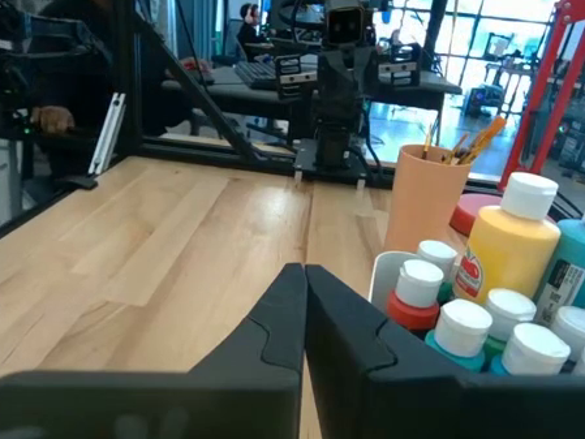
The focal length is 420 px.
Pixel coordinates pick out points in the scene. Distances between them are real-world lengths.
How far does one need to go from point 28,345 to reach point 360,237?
385 mm

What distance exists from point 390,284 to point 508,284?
0.092m

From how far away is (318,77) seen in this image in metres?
0.545

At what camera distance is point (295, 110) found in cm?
107.9

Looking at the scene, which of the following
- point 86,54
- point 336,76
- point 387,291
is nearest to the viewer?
point 387,291

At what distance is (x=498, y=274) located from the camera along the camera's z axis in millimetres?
275

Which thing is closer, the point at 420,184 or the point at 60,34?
the point at 420,184

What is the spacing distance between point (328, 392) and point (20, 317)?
35.1cm

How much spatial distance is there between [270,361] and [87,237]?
0.467 meters

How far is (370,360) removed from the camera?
6.1 centimetres

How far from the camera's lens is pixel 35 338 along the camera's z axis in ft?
1.038

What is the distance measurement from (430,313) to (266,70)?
1.175 meters

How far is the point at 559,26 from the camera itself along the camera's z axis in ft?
1.719

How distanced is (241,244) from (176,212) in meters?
0.114

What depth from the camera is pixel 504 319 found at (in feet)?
0.815

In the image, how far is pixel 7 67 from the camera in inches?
26.89

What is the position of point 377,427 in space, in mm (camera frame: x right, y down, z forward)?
(11, 27, 54)

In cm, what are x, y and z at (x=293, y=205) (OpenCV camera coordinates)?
(0.1, -2.1, 62.7)

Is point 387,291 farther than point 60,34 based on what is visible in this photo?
No

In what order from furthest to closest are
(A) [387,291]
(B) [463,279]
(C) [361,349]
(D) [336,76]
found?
(D) [336,76] → (A) [387,291] → (B) [463,279] → (C) [361,349]

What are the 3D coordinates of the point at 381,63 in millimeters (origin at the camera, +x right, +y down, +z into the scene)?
(112, -198, 544)

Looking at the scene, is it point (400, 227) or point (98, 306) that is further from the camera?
point (400, 227)

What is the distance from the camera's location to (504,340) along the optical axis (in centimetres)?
24.8
